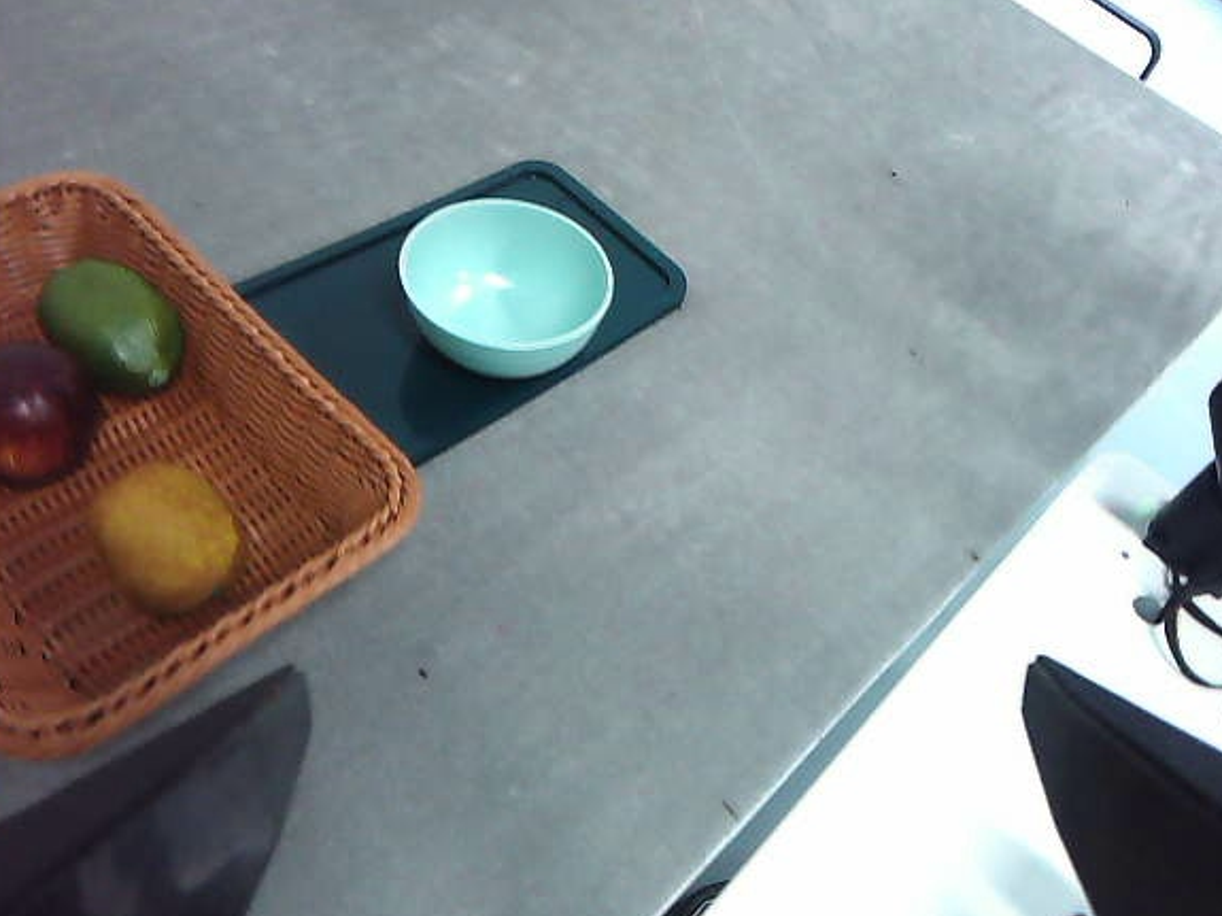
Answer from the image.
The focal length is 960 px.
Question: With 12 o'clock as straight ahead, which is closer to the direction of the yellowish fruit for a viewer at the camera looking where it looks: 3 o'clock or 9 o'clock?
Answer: 9 o'clock

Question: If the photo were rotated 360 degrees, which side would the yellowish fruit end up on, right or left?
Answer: left

